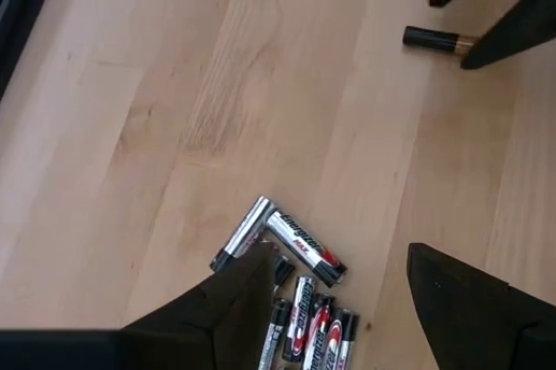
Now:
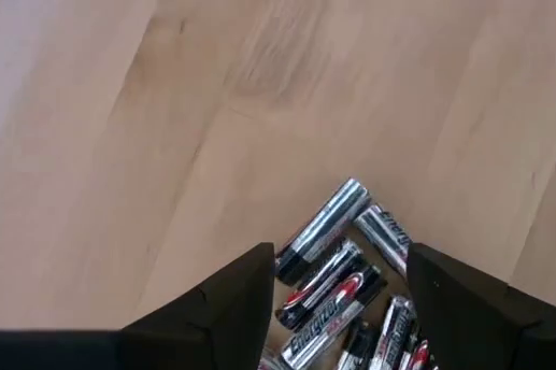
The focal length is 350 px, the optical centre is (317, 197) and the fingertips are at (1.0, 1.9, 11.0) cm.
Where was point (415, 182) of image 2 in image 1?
[312, 192]
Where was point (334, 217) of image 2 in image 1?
[253, 224]
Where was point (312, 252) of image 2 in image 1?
[239, 251]
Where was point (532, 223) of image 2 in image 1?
[399, 208]
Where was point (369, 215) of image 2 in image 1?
[274, 219]
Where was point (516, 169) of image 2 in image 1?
[382, 172]
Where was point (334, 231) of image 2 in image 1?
[253, 234]
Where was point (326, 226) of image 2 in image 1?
[248, 231]
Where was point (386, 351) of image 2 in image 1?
[296, 317]
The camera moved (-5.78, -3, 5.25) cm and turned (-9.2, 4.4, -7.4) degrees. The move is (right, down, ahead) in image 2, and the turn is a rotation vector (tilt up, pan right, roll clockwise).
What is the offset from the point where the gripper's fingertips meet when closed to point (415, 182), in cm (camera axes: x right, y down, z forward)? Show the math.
In image 1: (312, 192)
Lens distortion: small
Without the rotation = (312, 192) rotated by (9.2, -4.4, 7.4) degrees = (289, 133)
Disparity in x = 289 - 415 = -126 px
Pixels from centre = 289 - 317 = -28 px
Depth = (focal length * move right - pixels from centre * move ahead) / disparity = (350 * (-5.78) - (-28) * 5.25) / (-126) = (-2023 - (-147)) / (-126) = -1876 / (-126) = 14.9 cm
Right of the camera = (x - centre x) * depth / focal length = (415 - 317) * 14.9 / 350 = 4.2 cm
Down from the camera = (y - centre y) * depth / focal length = (182 - 197) * 14.9 / 350 = -0.6 cm
From the fingertips = (right, down, depth) - fingertips = (4.2, -0.6, 14.9) - (1.0, 1.9, 11.0) = (3.2, -2.5, 3.9) cm
Would closing now pinch that exact spot? no
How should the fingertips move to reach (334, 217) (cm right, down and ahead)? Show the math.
In image 1: (253, 224)
Lens distortion: small
Without the rotation = (253, 224) rotated by (9.2, -4.4, 7.4) degrees = (225, 157)
Disparity in x = 225 - 334 = -109 px
Pixels from centre = 225 - 317 = -92 px
Depth = (focal length * move right - pixels from centre * move ahead) / disparity = (350 * (-5.78) - (-92) * 5.25) / (-109) = (-2023 - (-483)) / (-109) = -1540 / (-109) = 14.1 cm
Right of the camera = (x - centre x) * depth / focal length = (334 - 317) * 14.1 / 350 = 0.7 cm
Down from the camera = (y - centre y) * depth / focal length = (217 - 197) * 14.1 / 350 = 0.8 cm
From the fingertips = (right, down, depth) - fingertips = (0.7, 0.8, 14.1) - (1.0, 1.9, 11.0) = (-0.3, -1.1, 3.1) cm
Would closing now pinch that exact spot? no
